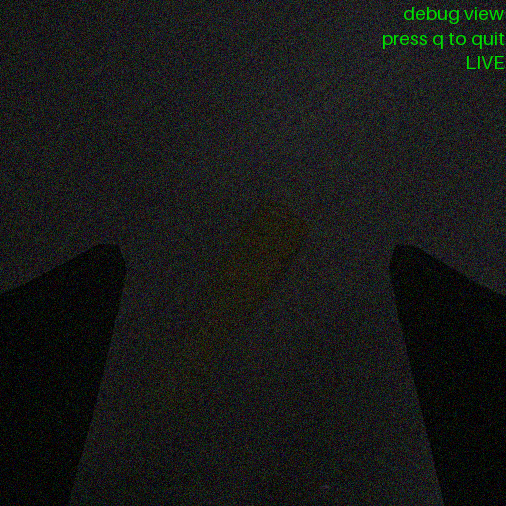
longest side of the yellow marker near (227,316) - 12.2cm
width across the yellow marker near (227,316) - 2.5cm
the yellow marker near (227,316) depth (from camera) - 21.2cm
